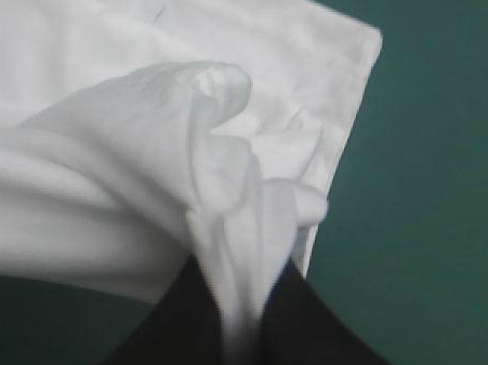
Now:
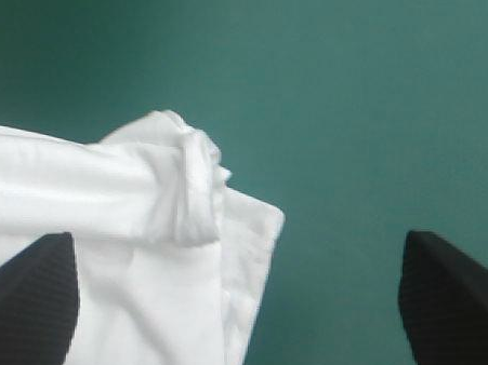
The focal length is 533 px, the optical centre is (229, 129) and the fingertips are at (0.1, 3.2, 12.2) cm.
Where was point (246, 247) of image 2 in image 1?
[339, 75]
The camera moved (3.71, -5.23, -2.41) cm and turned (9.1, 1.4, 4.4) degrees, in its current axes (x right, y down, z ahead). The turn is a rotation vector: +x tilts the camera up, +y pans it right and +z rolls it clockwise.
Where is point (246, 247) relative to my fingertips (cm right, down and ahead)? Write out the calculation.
Same point in image 1: (339, 75)
Lens distortion: small
With the camera's turn undone = (339, 75) rotated by (-9.1, -1.4, -4.4) degrees = (324, 152)
Disparity in y = 152 − 247 = -95 px
Pixels from centre = 152 − 129 = 23 px
Depth = (focal length × move down − pixels from centre × move ahead) ÷ disparity = (533 × (-5.23) − 23 × (-2.41)) ÷ (-95) = (-2787.59 − (-55.43)) ÷ (-95) = -2732.16 ÷ (-95) = 28.8 cm
Right of the camera = (x − centre x) × depth ÷ focal length = (246 − 229) × 28.8 ÷ 533 = 0.9 cm
Down from the camera = (y − centre y) × depth ÷ focal length = (247 − 129) × 28.8 ÷ 533 = 6.4 cm
Offset = (right, down, depth) − fingertips = (0.9, 6.4, 28.8) − (0.1, 3.2, 12.2) = (0.8, 3.2, 16.6) cm
Would closing now pinch that exact spot? no
